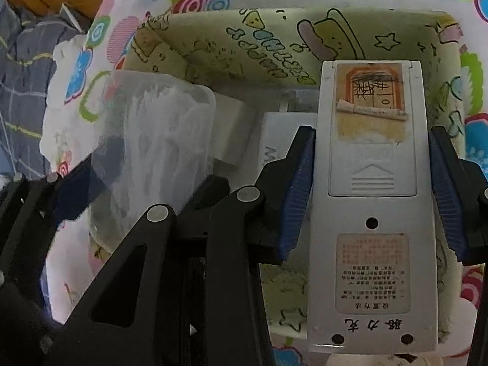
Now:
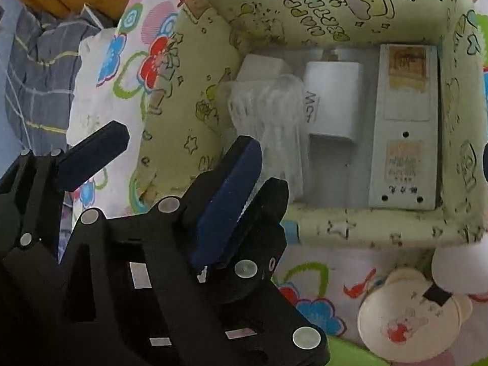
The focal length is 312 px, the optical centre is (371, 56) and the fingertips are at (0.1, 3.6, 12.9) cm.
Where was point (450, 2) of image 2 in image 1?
[433, 56]
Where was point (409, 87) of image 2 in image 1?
[375, 133]
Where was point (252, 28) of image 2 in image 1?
[208, 63]
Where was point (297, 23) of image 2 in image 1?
[257, 65]
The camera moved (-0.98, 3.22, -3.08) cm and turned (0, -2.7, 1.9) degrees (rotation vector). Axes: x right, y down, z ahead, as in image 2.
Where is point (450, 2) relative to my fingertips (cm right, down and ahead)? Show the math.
In image 1: (433, 56)
Lens distortion: small
With the camera's turn undone = (433, 56) rotated by (0, 2.7, -1.9) degrees = (448, 54)
Disparity in y = 54 - 2 = 52 px
Pixels from centre = 54 - 56 = -2 px
Depth = (focal length * move down - pixels from centre * move ahead) / disparity = (312 * 3.22 - (-2) * (-3.08)) / 52 = (1004.64 - 6.16) / 52 = 998.48 / 52 = 19.2 cm
Right of the camera: about 5.0 cm
Down from the camera: about -3.4 cm
Offset = (right, down, depth) - fingertips = (5.0, -3.4, 19.2) - (0.1, 3.6, 12.9) = (4.9, -7.0, 6.3) cm
Would the fingertips close on that exact spot? no
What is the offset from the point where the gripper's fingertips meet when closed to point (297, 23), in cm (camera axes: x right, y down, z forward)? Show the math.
In image 1: (257, 65)
Lens distortion: small
With the camera's turn undone = (257, 65) rotated by (0, 2.7, -1.9) degrees = (274, 68)
Disparity in y = 68 - 23 = 45 px
Pixels from centre = 68 - 56 = 12 px
Depth = (focal length * move down - pixels from centre * move ahead) / disparity = (312 * 3.22 - 12 * (-3.08)) / 45 = (1004.64 - (-36.96)) / 45 = 1041.6 / 45 = 23.1 cm
Right of the camera = (x - centre x) * depth / focal length = (297 - 371) * 23.1 / 312 = -5.5 cm
Down from the camera = (y - centre y) * depth / focal length = (23 - 56) * 23.1 / 312 = -2.4 cm
Offset = (right, down, depth) - fingertips = (-5.5, -2.4, 23.1) - (0.1, 3.6, 12.9) = (-5.6, -6.0, 10.2) cm
Would the fingertips close on that exact spot? no
